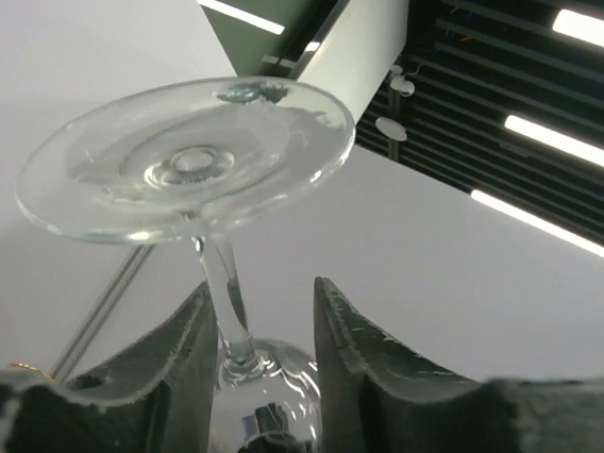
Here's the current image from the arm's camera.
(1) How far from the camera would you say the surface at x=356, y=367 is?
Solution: about 80 millimetres
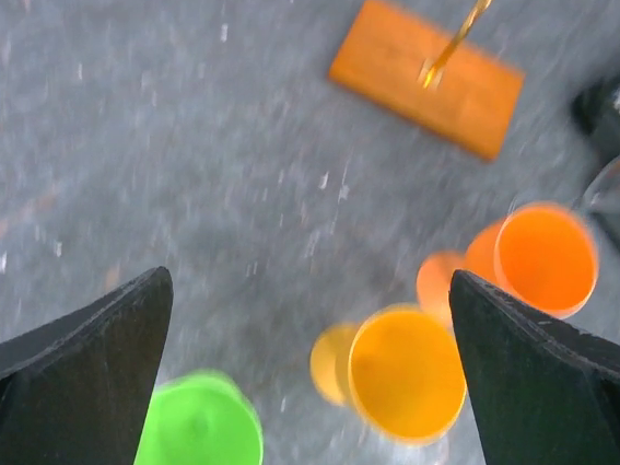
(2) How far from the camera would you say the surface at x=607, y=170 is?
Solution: about 548 millimetres
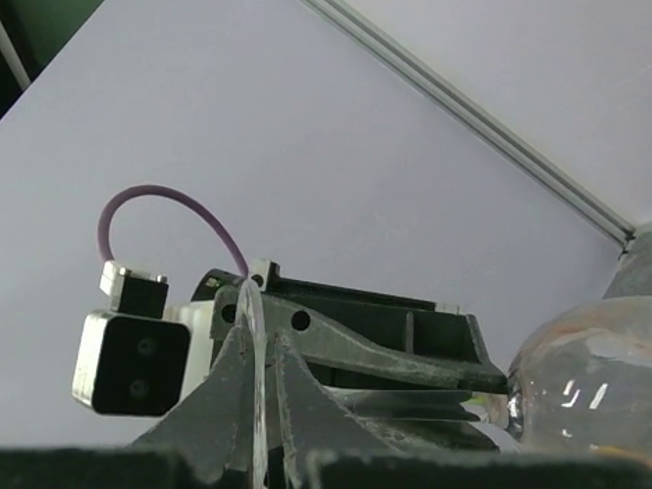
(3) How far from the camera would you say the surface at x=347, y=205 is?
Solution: about 990 millimetres
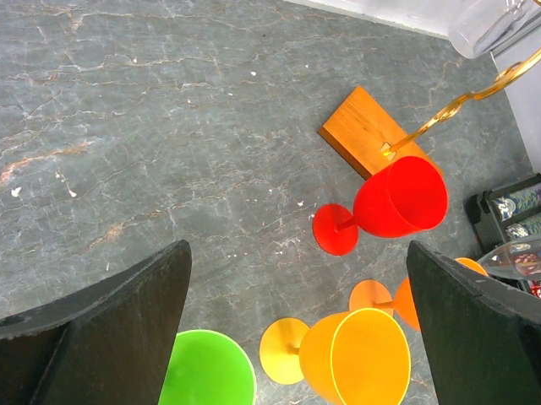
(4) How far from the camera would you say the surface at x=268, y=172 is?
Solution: about 495 millimetres
